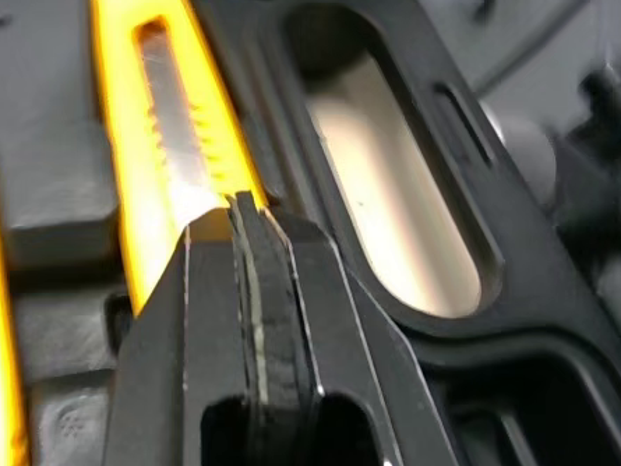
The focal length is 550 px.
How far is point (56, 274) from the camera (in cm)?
10.5
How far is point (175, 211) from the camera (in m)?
0.097
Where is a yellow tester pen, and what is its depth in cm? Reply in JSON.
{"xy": [182, 158], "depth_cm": 10.5}
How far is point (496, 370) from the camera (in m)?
0.100
